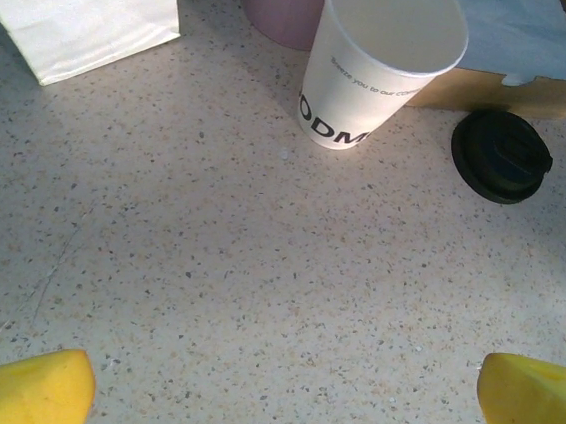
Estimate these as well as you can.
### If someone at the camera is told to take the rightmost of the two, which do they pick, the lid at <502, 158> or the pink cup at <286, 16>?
the lid

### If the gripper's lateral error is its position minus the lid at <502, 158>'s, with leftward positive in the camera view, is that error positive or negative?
positive

